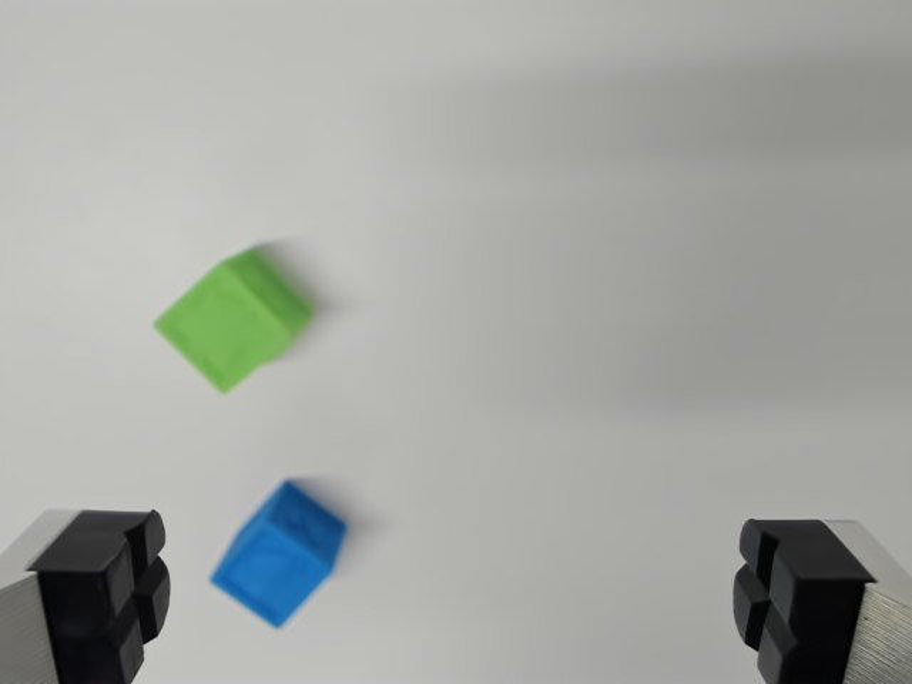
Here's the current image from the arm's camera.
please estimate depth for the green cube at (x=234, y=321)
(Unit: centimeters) 39.8 centimeters
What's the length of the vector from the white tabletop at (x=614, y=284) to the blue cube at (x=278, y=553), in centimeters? 26.0 centimeters
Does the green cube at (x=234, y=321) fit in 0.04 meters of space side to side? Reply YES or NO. NO
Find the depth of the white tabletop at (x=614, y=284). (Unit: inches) 17.4 inches
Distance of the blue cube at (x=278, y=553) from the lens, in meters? 0.433 meters
